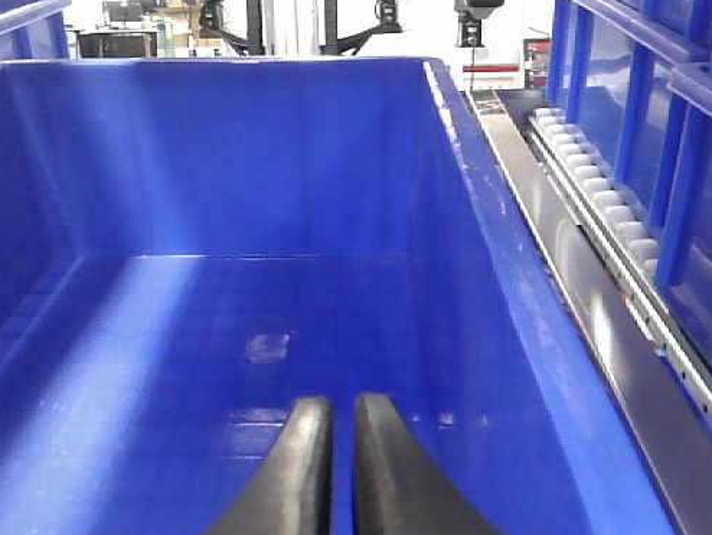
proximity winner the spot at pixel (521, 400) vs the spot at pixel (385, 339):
the spot at pixel (521, 400)
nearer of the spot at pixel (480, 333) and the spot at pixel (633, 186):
the spot at pixel (480, 333)
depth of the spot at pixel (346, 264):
24 inches
